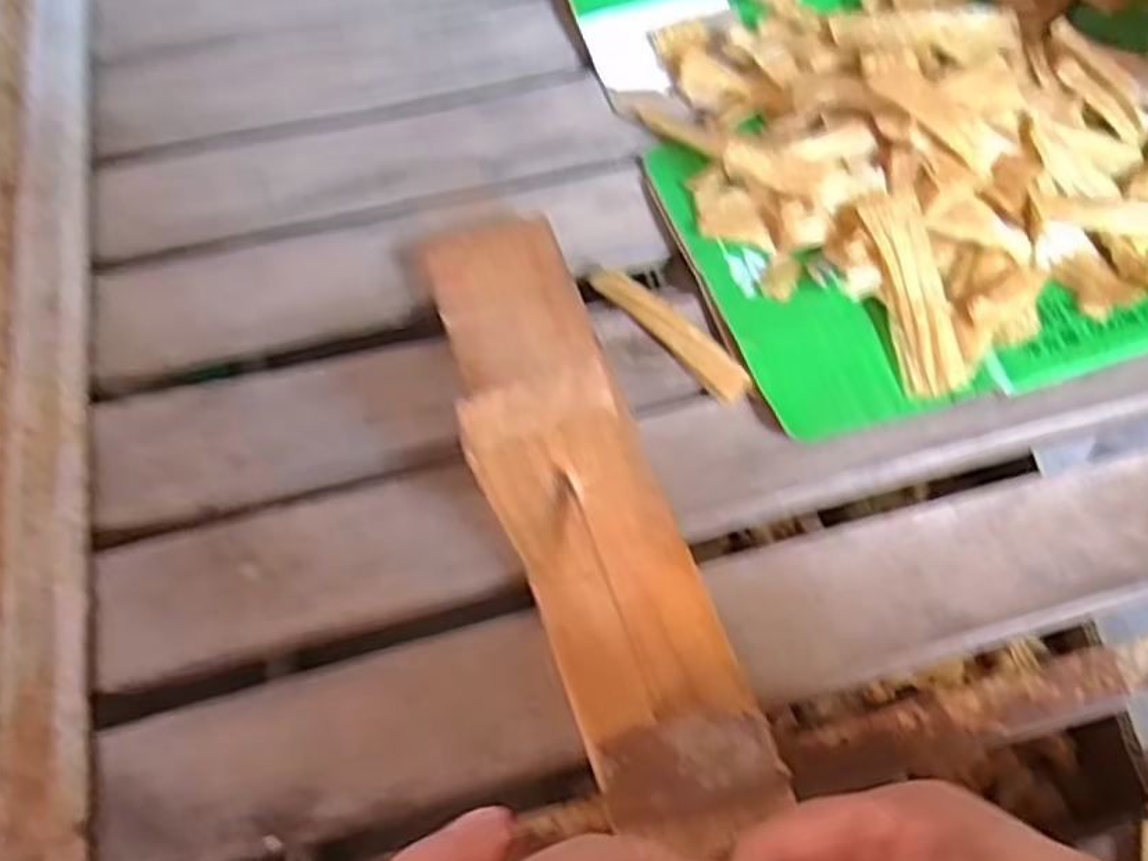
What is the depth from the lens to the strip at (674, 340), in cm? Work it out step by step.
Edges: (602, 268), (745, 396)
True span across the view ~ 8.4 cm
Span in the image = sqrt((745 - 602)**2 + (396 - 268)**2) = 192 px
Focal length ~ 910 px
Distance from the camera = focal length * true span / span in the image = 910 * 8.4 / 192 = 39.8 cm
